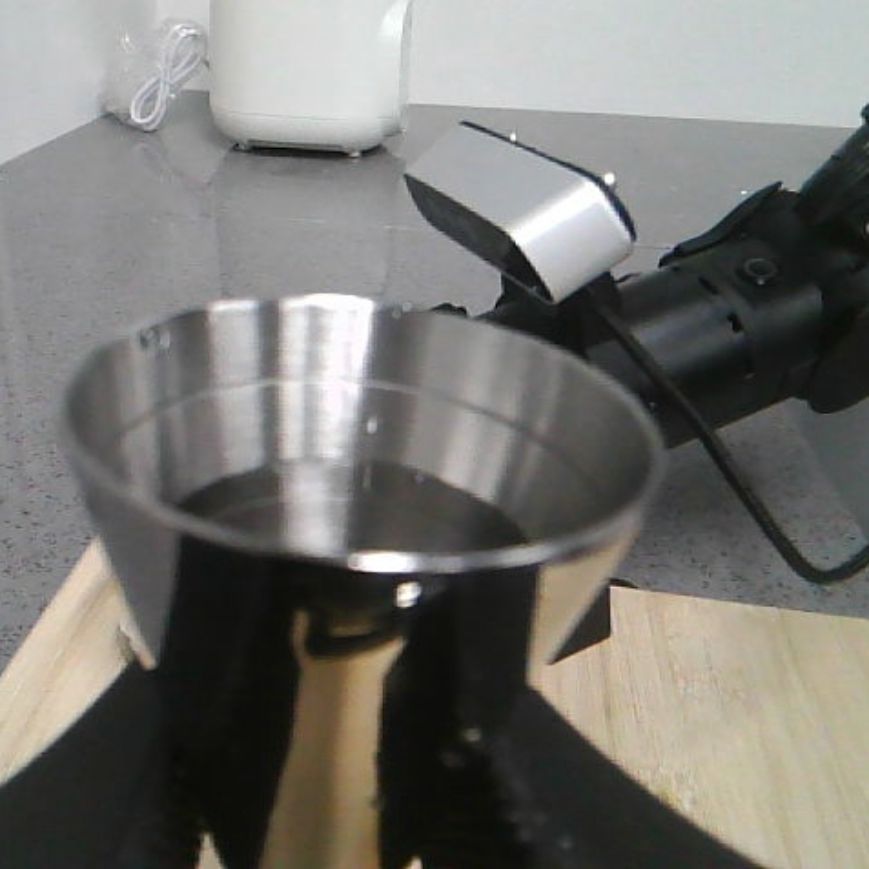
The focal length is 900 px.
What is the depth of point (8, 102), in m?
0.873
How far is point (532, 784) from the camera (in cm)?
7.2
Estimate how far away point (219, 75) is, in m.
0.940
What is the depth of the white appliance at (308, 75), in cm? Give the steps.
Physical size: about 20.3 cm
Opposite edges: (210, 75), (405, 75)
Apparent size = 405 - 210 = 195 px
Distance = focal length * physical size / apparent size = 900 * 20.3 / 195 = 93.7 cm
